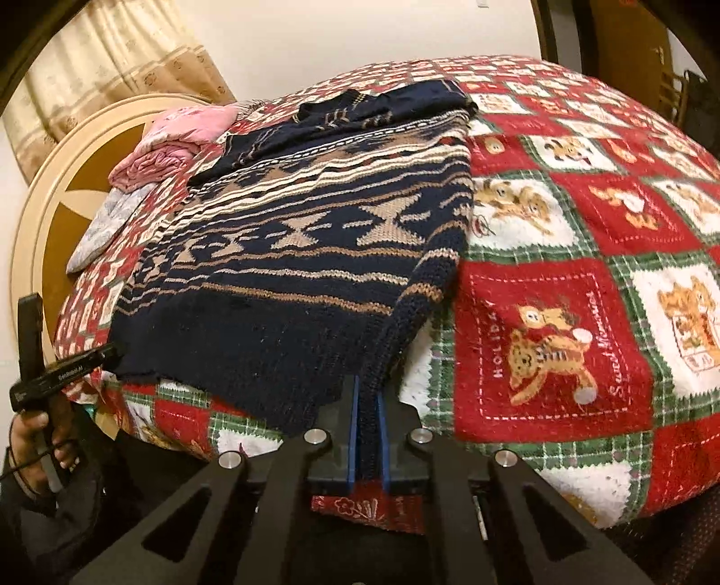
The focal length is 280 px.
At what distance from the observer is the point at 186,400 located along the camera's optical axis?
0.551 ft

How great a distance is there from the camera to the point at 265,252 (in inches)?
7.95

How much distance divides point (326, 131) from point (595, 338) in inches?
15.89

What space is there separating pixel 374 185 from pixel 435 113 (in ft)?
0.57

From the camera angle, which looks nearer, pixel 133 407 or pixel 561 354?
pixel 561 354

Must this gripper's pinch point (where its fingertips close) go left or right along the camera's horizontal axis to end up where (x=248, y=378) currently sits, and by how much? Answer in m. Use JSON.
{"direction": "left", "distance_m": 0.065}

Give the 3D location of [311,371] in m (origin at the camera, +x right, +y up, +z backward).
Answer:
(-0.023, -0.029, -0.126)

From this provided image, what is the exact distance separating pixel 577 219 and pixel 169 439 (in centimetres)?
33.7

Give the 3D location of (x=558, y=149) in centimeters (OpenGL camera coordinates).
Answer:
(17.5, 14.2, -16.6)

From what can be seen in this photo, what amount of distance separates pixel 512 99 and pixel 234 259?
0.45 meters

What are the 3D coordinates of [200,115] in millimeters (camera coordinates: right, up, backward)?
(-684, 820, -802)

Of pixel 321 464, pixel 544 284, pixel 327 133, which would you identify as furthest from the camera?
pixel 327 133

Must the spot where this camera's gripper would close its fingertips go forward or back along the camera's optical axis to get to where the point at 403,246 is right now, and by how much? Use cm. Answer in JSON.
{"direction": "forward", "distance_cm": 2.7}

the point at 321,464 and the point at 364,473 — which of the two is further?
the point at 364,473

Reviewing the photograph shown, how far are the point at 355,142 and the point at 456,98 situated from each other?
14.4 cm

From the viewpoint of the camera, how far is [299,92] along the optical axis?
3.192 feet

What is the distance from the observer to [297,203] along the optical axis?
23.5cm

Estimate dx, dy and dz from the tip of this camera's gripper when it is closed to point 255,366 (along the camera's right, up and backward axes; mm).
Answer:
(-60, 5, -14)

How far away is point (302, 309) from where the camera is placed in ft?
0.50

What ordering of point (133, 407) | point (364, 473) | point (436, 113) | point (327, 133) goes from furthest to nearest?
point (327, 133) → point (436, 113) → point (133, 407) → point (364, 473)

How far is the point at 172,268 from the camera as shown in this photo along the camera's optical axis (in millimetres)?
241

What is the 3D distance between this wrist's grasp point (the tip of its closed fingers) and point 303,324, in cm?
4.5

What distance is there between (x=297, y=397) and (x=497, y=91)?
0.53 meters

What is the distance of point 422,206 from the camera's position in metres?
0.17

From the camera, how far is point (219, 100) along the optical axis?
1.25 metres

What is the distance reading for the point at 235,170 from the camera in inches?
14.86

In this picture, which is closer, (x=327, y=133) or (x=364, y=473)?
(x=364, y=473)
